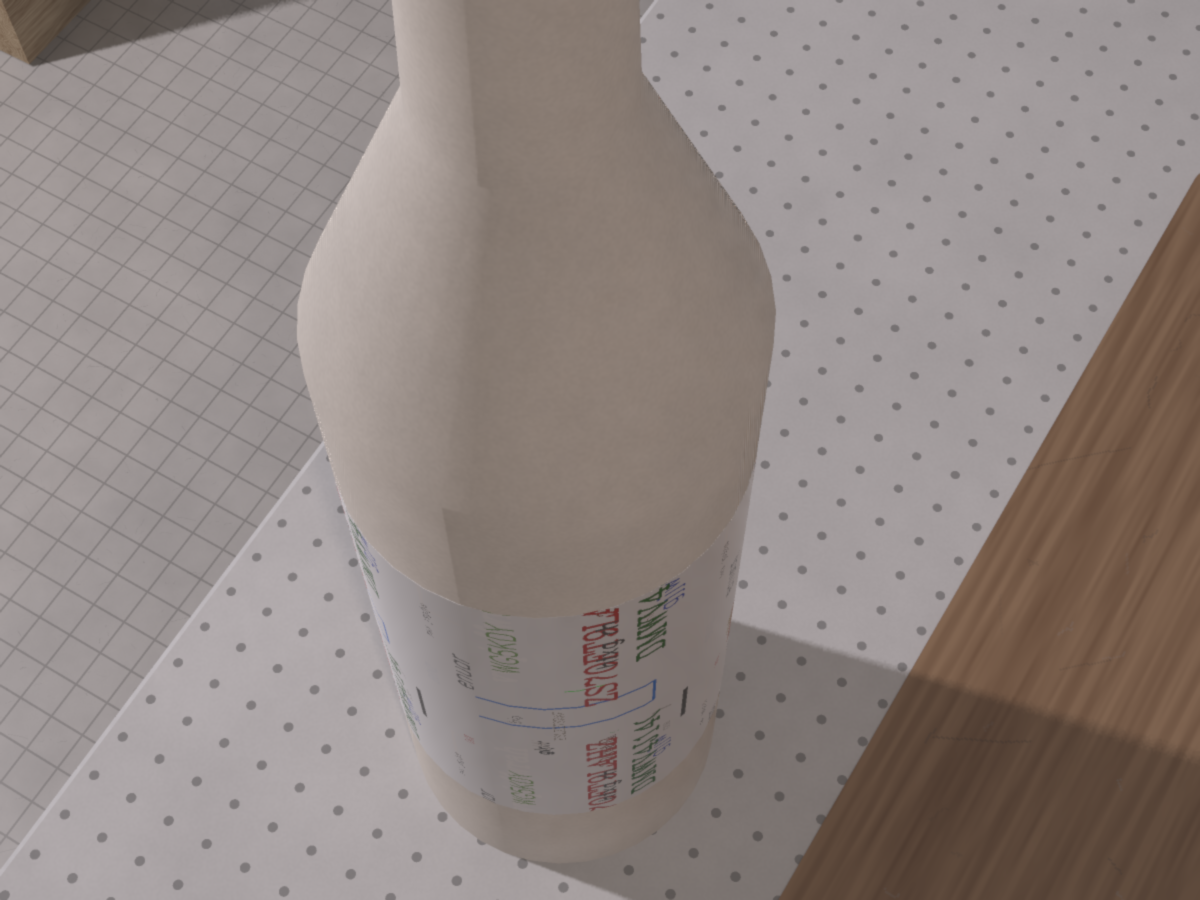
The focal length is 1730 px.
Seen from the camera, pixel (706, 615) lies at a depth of 32.3 cm.
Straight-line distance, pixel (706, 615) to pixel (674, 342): 9.0 cm.
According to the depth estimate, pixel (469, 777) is 37.8 cm from the camera.
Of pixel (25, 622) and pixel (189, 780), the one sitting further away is pixel (25, 622).
